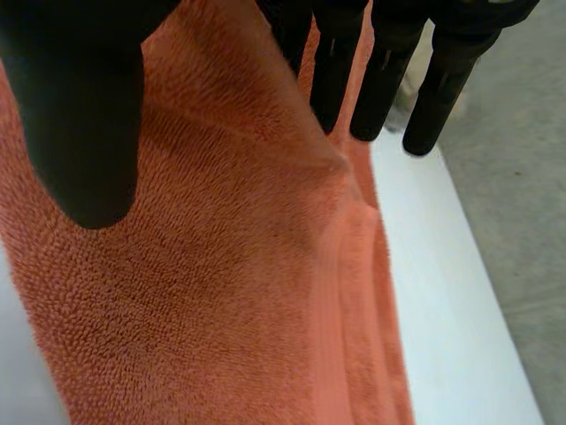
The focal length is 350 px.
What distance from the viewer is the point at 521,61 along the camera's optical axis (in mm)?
643

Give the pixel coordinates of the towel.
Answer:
(221,292)

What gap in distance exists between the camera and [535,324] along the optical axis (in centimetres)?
48.0

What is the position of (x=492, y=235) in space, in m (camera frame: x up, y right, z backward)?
(-0.042, 0.349, -0.569)

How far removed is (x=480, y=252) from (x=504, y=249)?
35mm

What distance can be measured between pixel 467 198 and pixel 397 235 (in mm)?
319

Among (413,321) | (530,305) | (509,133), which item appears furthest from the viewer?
(509,133)

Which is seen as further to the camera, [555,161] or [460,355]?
[555,161]

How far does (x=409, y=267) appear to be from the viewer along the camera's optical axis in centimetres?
37.3

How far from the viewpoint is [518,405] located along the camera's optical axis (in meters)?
0.404

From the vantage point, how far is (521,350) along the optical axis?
0.480 meters

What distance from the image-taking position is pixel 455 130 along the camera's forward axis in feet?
2.298

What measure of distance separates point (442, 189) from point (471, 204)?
0.232 ft

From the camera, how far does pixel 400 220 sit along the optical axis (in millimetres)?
410

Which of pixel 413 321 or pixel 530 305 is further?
pixel 530 305

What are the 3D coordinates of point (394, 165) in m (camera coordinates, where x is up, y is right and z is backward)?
(0.061, 0.158, -0.480)

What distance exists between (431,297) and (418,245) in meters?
0.064

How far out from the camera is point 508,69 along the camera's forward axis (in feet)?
2.154
